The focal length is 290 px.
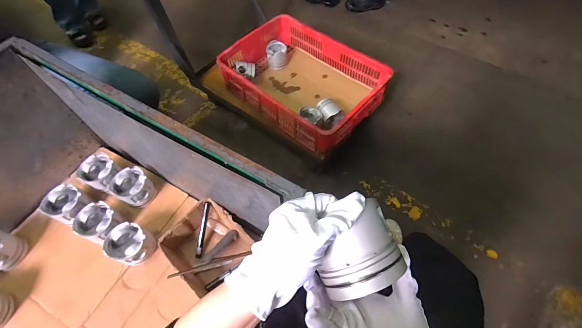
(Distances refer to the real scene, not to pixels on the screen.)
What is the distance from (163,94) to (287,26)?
0.708 meters

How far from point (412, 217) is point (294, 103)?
2.201ft

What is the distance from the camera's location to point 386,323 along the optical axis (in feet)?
1.042

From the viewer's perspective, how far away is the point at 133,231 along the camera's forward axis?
75.2cm

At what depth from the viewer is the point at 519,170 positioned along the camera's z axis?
1.263 m

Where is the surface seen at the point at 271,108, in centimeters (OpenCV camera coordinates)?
(-7.5, -21.4, 112.2)

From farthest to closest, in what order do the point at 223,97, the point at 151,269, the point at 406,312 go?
the point at 223,97
the point at 151,269
the point at 406,312

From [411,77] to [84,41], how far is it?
1.792 meters

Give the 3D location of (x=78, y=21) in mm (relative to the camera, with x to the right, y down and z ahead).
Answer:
(-1127, -754, 1528)

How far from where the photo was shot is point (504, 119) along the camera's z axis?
1.318 metres

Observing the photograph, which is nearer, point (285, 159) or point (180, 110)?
point (285, 159)

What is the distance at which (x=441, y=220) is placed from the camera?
1.131 meters

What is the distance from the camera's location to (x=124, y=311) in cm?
71.7

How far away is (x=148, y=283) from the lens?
0.756m

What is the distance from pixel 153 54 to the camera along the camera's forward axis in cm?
156.3

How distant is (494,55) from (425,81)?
0.410 metres

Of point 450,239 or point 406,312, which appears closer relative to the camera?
point 406,312

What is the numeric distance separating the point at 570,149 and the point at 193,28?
179.1 centimetres

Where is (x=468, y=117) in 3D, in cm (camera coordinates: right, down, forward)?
(85.4, -22.3, 138.6)

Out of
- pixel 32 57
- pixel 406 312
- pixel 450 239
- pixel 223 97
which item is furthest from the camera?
pixel 223 97

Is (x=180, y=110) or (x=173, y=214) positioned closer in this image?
(x=173, y=214)

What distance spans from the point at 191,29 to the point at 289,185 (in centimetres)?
135.4

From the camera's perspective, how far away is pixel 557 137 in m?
1.202
